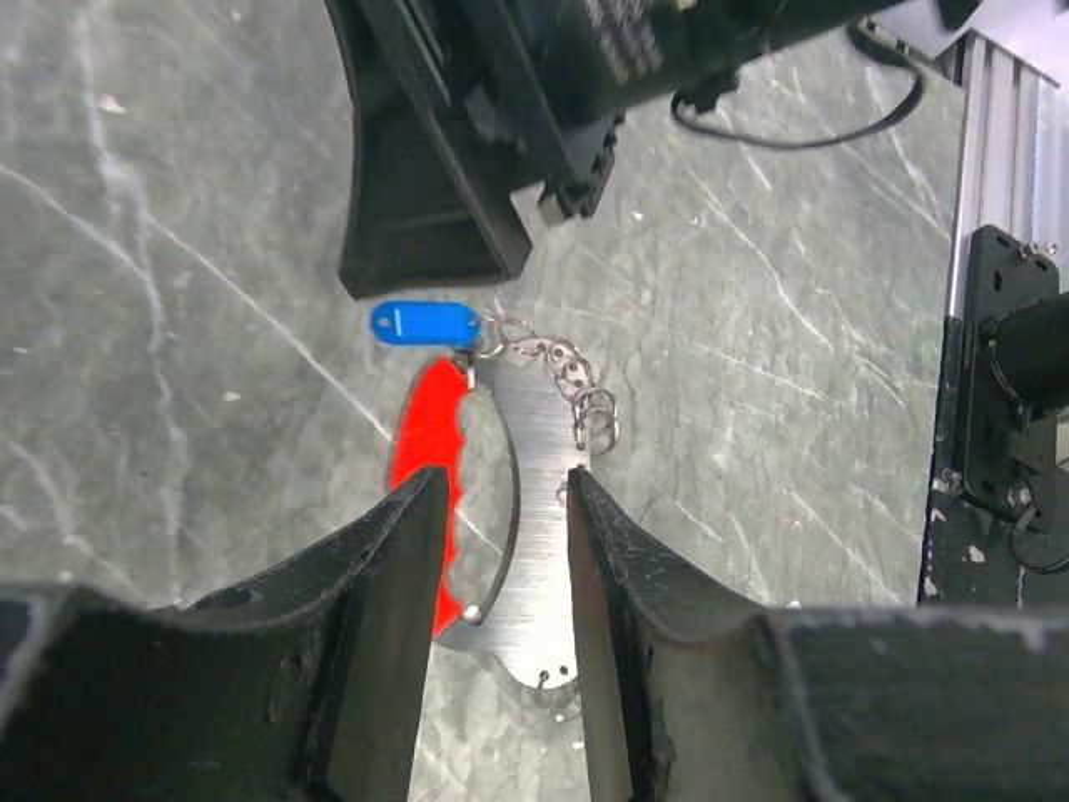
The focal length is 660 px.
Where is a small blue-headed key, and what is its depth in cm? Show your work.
Location: (446, 324)
Endpoints: (371, 321), (479, 326)
Size in the image = √((479 - 371)² + (326 - 321)²) = 108 px
Actual size ≈ 4.8 cm
Depth = focal length · actual size / size in the image = 660 · 4.8 / 108 = 29.3 cm
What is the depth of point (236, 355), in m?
0.267
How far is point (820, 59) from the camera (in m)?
0.446
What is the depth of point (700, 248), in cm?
36.2
